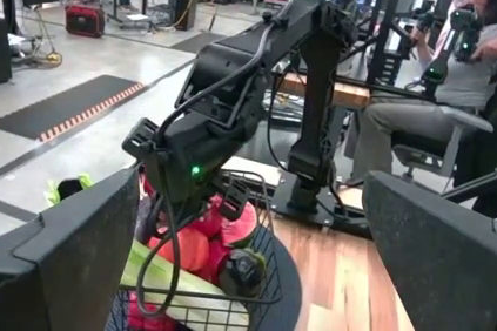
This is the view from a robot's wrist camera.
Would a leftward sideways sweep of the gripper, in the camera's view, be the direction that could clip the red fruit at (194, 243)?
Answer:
Yes
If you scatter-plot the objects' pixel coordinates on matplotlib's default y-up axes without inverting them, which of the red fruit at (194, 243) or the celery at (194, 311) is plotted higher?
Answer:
The celery
